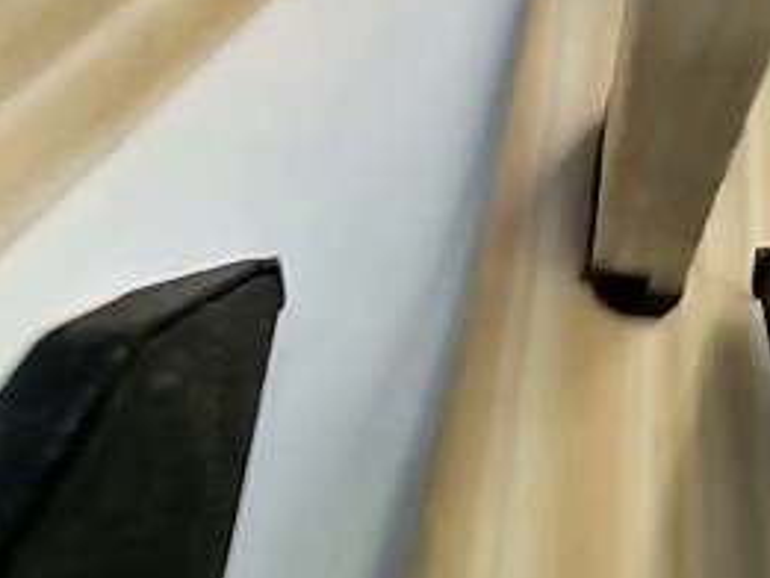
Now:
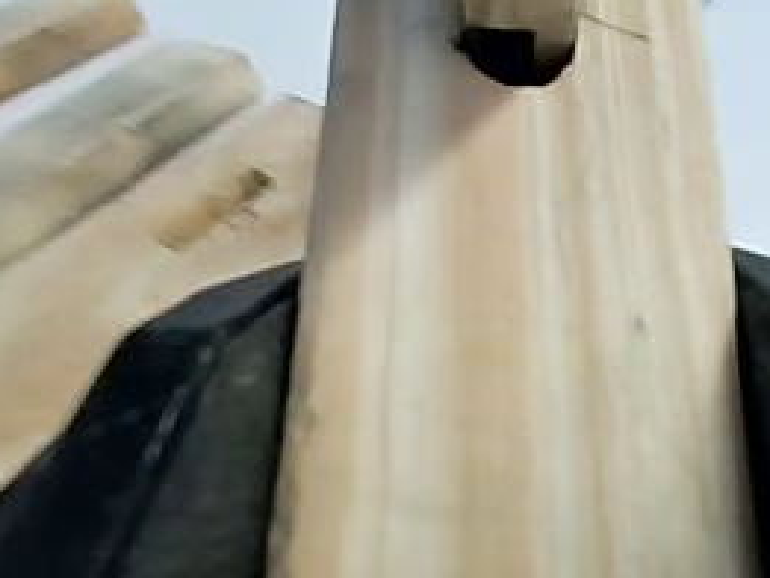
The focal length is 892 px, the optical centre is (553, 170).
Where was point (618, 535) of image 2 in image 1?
moved
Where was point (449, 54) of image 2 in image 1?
moved
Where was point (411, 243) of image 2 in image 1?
moved
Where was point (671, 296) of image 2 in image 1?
moved
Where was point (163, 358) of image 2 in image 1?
on the gripper
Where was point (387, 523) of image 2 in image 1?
moved
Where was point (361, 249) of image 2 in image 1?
moved
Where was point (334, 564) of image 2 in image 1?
moved
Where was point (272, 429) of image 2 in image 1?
on the gripper
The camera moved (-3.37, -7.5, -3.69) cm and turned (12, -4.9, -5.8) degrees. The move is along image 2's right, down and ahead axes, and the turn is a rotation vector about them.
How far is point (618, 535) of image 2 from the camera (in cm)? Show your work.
Match in image 1: it moved, so can't triangulate
Estimated depth ≈ 7.3 cm
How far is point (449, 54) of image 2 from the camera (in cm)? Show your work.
Match in image 1: it moved, so can't triangulate
Estimated depth ≈ 9.3 cm
